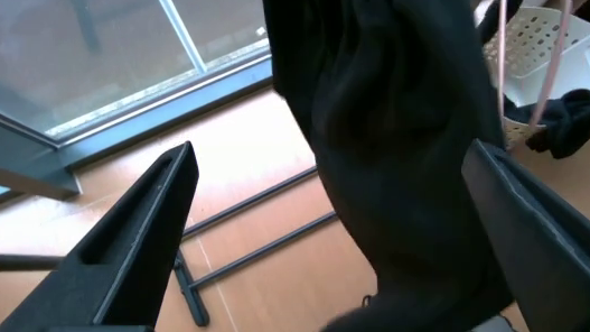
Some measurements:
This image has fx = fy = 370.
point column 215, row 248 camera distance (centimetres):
123
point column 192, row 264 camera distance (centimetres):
121
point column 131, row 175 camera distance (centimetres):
131
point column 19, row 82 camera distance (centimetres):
97
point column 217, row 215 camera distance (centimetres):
126
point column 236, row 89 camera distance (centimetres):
132
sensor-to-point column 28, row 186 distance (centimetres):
106
